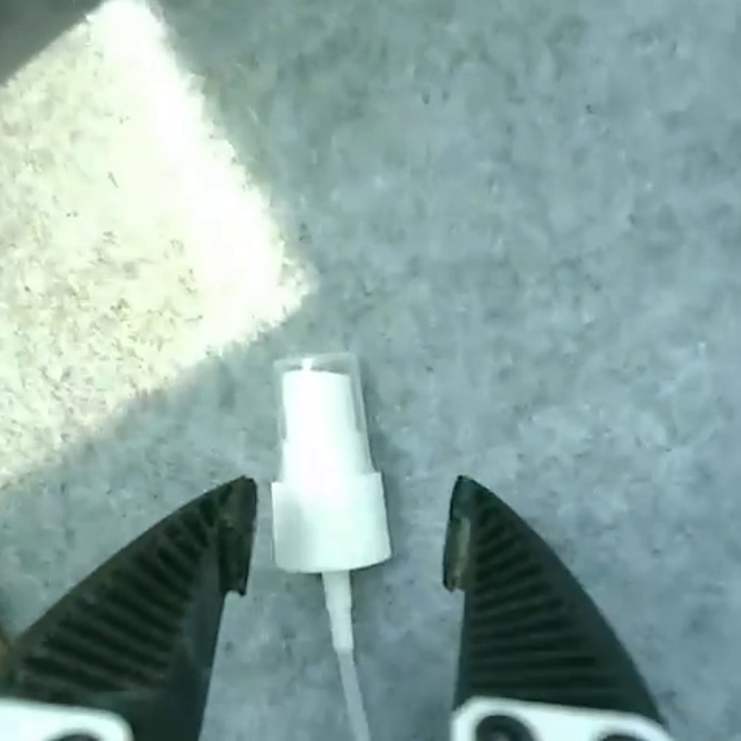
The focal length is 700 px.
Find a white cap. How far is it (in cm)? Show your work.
Position in the image: (330, 508)
Opposite edges: (313, 357), (334, 570)
Size in pixels = √((334 - 313)² + (570 - 357)²) = 214 px
Real size ≈ 4.3 cm
Depth = focal length × real size / size in pixels = 700 × 4.3 / 214 = 14.1 cm
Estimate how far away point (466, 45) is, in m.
0.141
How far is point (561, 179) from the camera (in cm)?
13.8
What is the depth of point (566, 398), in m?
0.139
